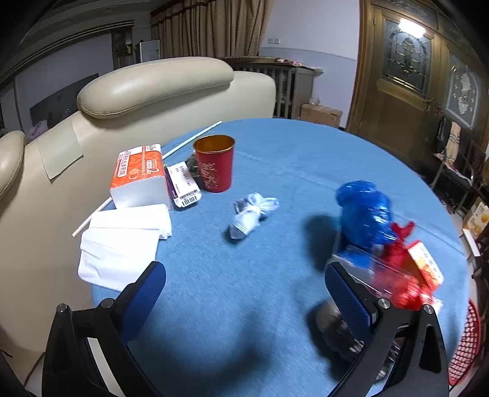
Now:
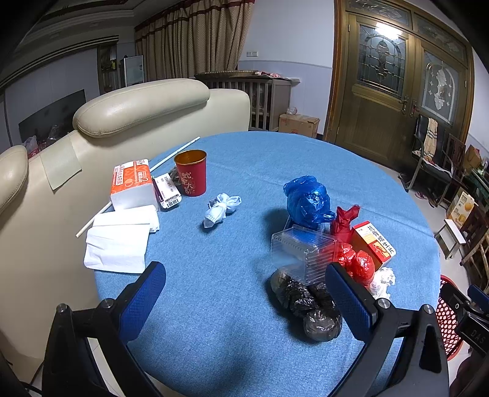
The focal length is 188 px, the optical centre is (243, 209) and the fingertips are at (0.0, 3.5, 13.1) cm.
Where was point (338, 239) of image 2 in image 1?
[392, 262]
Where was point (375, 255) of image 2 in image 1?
[425, 283]
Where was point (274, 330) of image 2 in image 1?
[314, 372]
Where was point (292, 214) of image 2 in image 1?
[350, 232]
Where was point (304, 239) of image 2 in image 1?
[359, 263]
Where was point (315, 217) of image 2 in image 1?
[376, 238]
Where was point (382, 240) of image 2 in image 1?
[431, 264]
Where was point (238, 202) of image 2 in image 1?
[275, 205]
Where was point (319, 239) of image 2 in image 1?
[375, 264]
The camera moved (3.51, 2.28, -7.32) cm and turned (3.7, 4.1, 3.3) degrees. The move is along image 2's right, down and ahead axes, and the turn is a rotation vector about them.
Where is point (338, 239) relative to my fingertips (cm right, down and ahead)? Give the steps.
In image 1: (392, 262)
Lens distortion: too large to triangulate
Depth ≈ 25.6 cm
Right of the camera ≈ 14.3 cm
Down from the camera ≈ 4.5 cm
Offset = (right, down, depth) - fingertips = (14.3, 4.5, 25.6) - (0.0, 3.5, 13.1) = (14.3, 1.0, 12.5) cm
Between the fingers? no
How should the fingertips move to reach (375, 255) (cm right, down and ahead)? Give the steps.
In image 1: (425, 283)
Lens distortion: too large to triangulate
Depth ≈ 22.2 cm
Right of the camera ≈ 19.5 cm
Down from the camera ≈ 6.8 cm
Offset = (right, down, depth) - fingertips = (19.5, 6.8, 22.2) - (0.0, 3.5, 13.1) = (19.5, 3.3, 9.1) cm
Between the fingers? no
